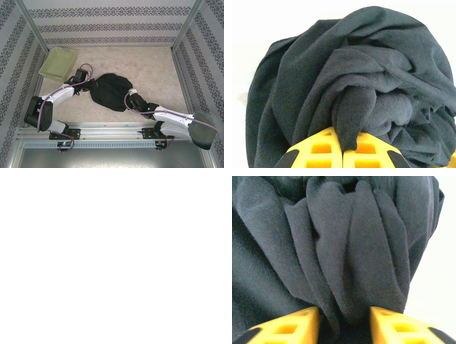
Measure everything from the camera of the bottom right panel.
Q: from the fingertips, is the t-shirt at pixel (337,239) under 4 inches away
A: yes
